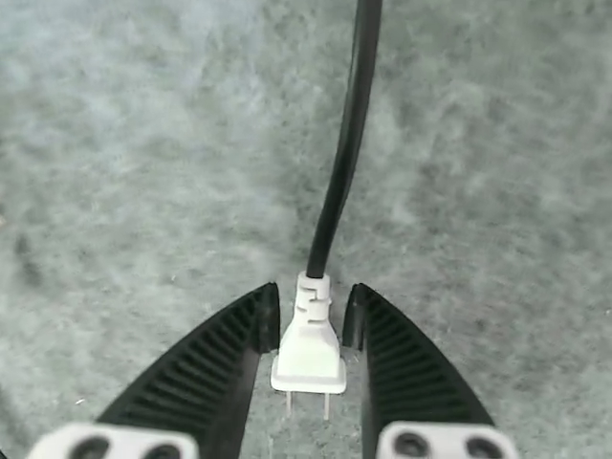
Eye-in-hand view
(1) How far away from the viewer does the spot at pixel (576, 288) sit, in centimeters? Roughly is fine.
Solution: Roughly 14 cm
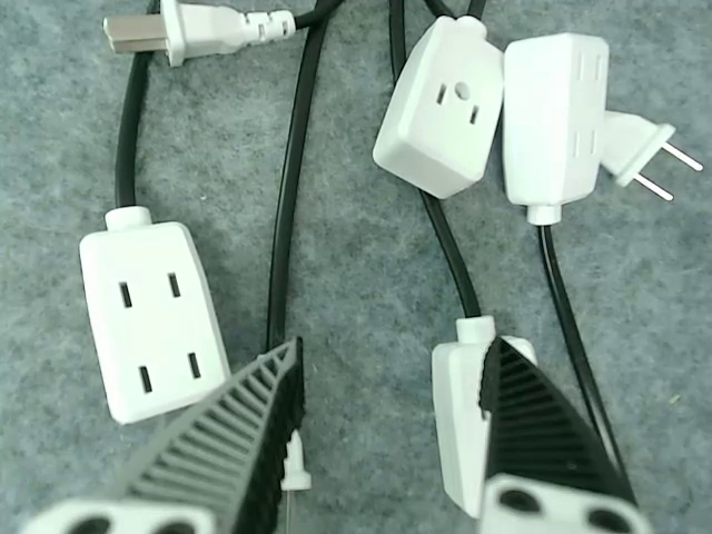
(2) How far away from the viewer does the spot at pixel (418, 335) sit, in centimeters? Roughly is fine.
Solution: Roughly 17 cm
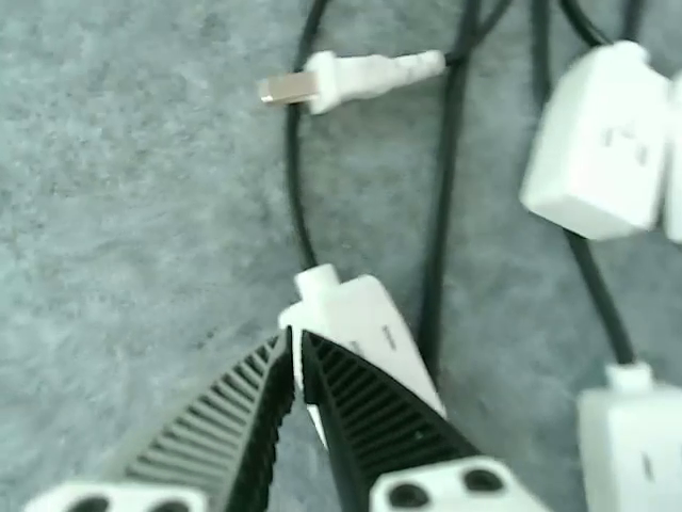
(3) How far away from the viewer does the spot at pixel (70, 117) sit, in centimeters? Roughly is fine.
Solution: Roughly 15 cm
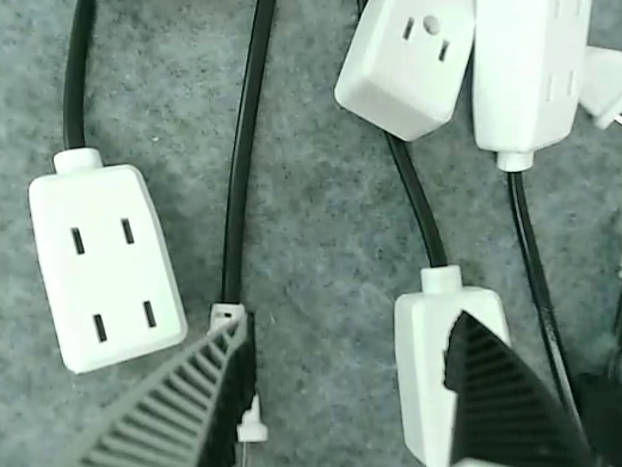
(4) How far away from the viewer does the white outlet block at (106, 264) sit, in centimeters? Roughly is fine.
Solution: Roughly 13 cm
